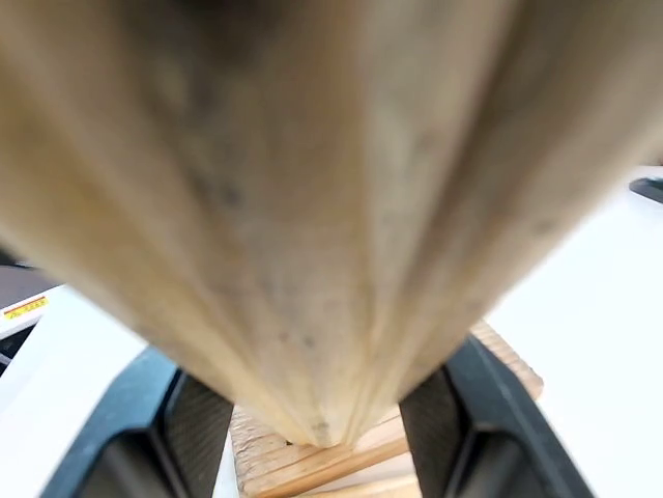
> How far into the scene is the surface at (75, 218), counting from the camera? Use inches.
1.7
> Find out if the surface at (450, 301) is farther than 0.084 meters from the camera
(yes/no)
No.
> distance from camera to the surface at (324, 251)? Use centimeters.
4.7
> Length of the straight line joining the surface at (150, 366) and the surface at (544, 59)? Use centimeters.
7.9
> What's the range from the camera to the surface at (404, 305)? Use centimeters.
5.5
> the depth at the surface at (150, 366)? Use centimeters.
6.4
